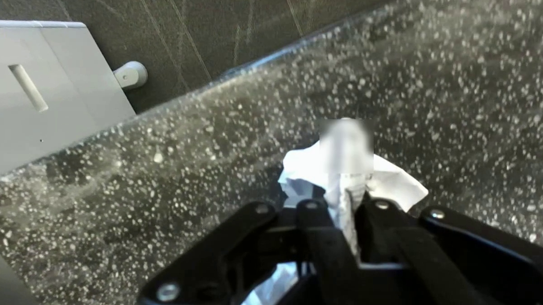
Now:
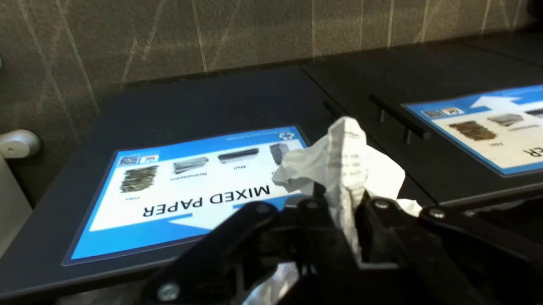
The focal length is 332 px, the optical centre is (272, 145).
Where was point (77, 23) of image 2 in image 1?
[193, 25]
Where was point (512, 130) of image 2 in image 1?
out of view
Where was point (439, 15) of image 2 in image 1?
out of view
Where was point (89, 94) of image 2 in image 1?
hidden
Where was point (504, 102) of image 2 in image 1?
out of view
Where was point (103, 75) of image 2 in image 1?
[218, 65]
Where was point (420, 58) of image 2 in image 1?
out of view
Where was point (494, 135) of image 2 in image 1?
out of view
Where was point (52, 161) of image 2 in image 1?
hidden
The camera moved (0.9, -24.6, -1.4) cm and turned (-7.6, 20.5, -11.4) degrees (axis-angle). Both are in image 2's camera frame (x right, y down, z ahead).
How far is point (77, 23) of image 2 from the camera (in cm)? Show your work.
Match in image 1: (193, 25)
Lens distortion: small
Without the rotation = (193, 25) rotated by (7.6, -20.5, 11.4) degrees = (77, -83)
Parallax in y = -83 - 23 = -106 px
Pixels from centre = -83 - 145 = -228 px
Depth = (focal length * move down - pixels from centre * move ahead) / parallax = (332 * (-24.6) - (-228) * (-1.4)) / (-106) = (-8167.2 - 319.2) / (-106) = -8486.4 / (-106) = 80.1 cm
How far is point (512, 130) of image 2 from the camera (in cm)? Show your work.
Match in image 1: out of view, so can't triangulate
Depth ≈ 47.3 cm
